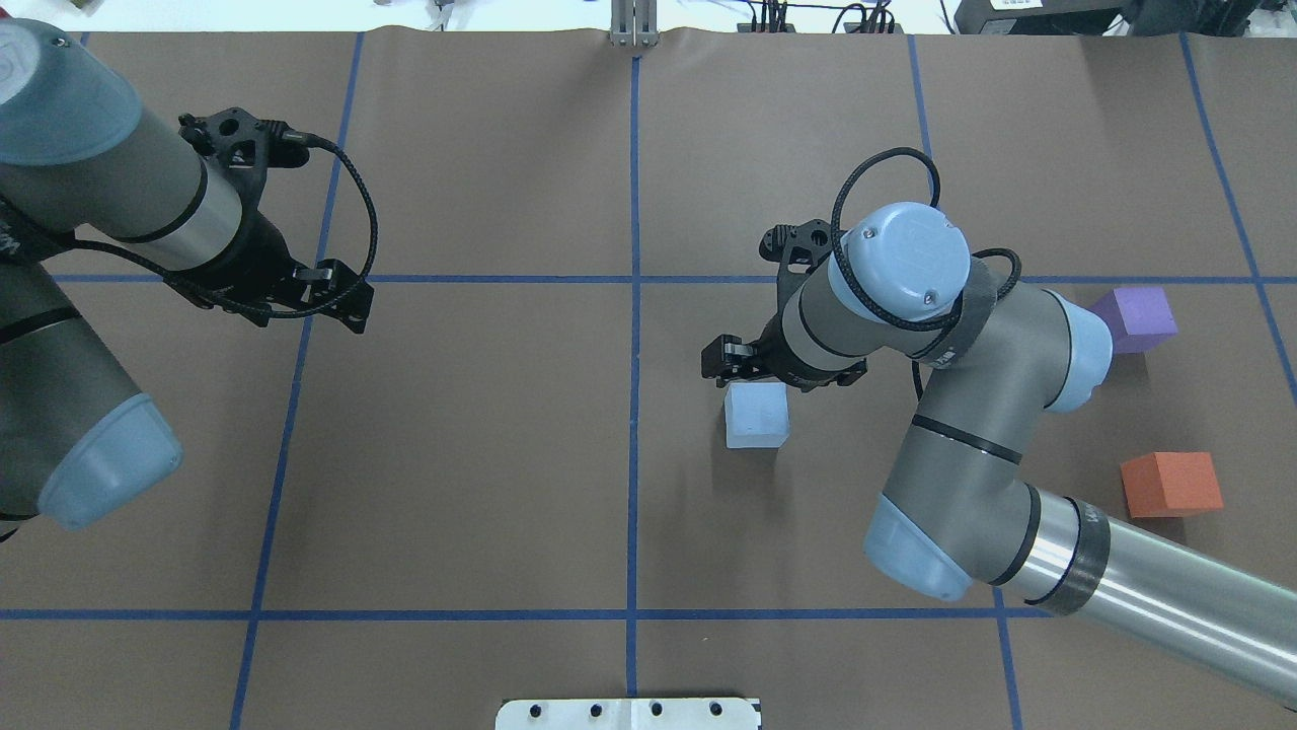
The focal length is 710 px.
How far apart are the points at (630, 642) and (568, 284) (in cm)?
42.9
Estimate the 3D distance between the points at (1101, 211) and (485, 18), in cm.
98.6
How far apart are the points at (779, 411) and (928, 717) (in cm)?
34.5
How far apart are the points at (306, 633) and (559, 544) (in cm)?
27.7
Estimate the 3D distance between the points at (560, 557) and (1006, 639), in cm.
48.5
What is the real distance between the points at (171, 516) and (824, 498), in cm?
73.0
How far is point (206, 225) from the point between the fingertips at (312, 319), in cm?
20.4
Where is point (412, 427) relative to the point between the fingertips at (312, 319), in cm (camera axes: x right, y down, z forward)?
3.3, 11.4, 17.6
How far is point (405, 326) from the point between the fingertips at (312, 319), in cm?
22.1
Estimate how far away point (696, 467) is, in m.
0.82
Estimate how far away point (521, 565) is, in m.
0.77
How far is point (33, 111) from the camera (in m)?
0.34
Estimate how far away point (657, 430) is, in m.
0.83
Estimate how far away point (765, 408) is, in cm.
78.0
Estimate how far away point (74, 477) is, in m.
0.39
